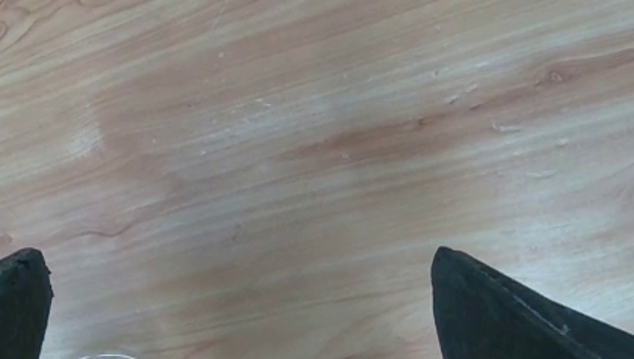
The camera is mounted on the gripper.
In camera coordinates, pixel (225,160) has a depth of 28.9 cm.
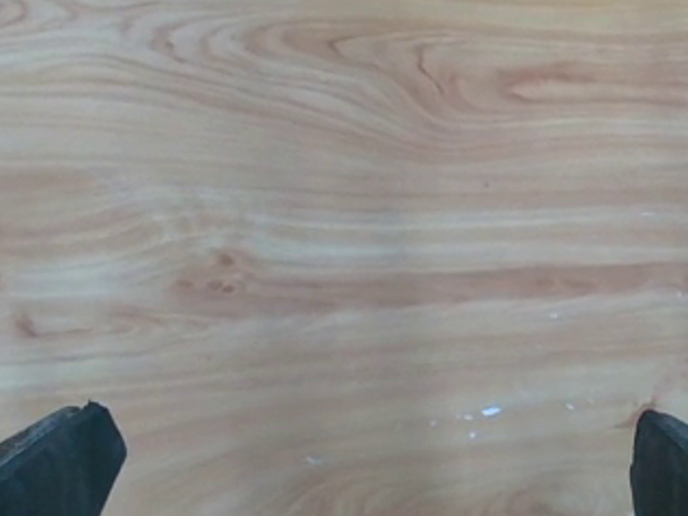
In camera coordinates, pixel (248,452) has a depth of 34.9 cm.
